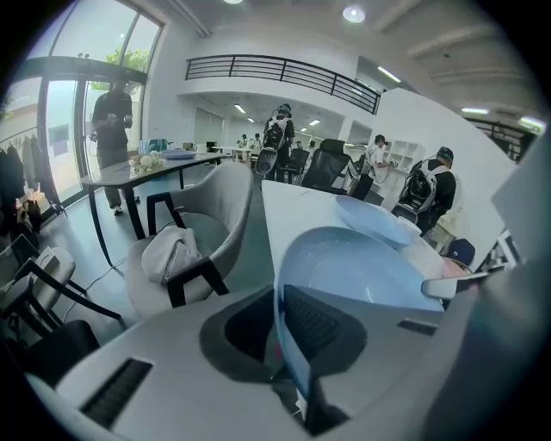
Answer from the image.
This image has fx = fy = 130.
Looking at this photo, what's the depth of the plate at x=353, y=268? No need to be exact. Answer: ~0.14 m
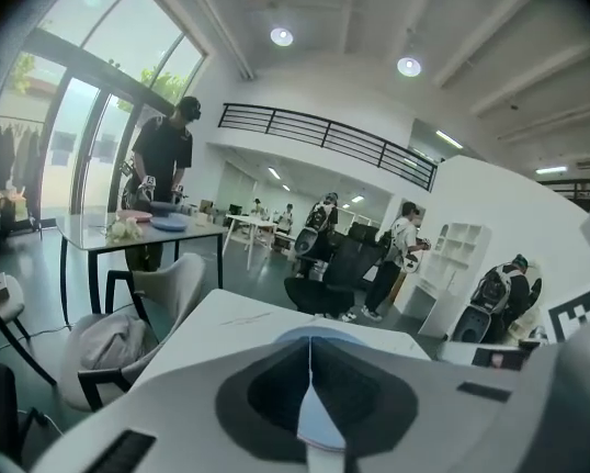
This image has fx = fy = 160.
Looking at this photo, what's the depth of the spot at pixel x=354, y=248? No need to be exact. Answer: ~1.45 m
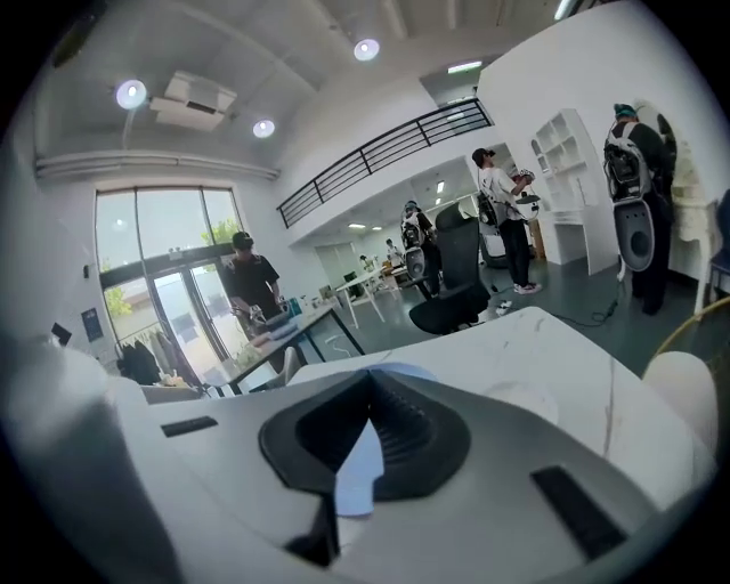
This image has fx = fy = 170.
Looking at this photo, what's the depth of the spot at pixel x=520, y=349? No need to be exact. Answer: ~0.24 m
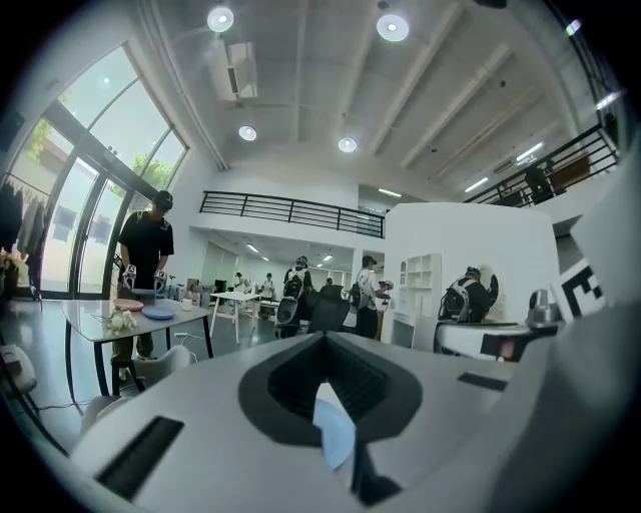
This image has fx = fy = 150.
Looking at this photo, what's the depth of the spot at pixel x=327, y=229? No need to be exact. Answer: ~4.29 m
